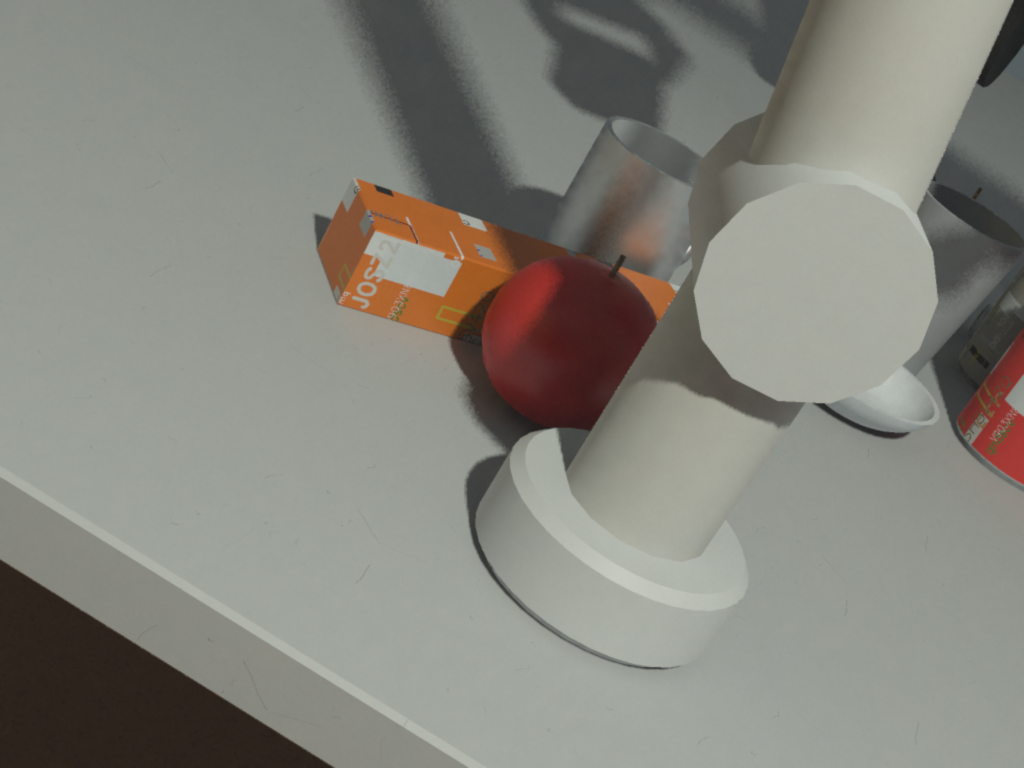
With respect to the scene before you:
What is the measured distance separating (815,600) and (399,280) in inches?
8.54

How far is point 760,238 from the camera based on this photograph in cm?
50.7

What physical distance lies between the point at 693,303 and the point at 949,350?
1.832 ft

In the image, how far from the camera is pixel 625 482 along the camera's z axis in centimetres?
56.6

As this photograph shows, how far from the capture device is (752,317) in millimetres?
519

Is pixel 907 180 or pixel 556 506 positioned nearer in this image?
pixel 907 180

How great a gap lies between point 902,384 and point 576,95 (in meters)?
0.337

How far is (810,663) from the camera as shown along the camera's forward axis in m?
0.640

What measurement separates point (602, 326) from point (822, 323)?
152 mm

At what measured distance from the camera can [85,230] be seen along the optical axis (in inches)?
25.40

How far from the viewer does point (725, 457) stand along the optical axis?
0.556m

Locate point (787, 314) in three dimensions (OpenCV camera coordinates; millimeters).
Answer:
(85, -22, 517)

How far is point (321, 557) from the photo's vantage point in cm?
54.1

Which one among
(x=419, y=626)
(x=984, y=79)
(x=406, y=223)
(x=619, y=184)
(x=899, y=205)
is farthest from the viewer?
(x=984, y=79)

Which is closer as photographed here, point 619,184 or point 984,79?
point 619,184

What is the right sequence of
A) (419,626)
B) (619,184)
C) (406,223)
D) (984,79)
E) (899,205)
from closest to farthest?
(899,205) < (419,626) < (406,223) < (619,184) < (984,79)

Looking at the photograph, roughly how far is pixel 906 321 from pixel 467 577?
172mm

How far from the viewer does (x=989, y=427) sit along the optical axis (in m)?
0.910

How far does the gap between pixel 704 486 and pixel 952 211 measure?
0.475m

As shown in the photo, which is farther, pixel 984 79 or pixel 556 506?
pixel 984 79

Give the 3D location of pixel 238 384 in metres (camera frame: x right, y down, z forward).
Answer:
(-0.099, 0.000, 0.606)

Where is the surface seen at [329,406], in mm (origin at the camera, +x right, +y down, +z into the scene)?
(-68, 8, 624)

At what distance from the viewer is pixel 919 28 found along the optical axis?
1.601ft
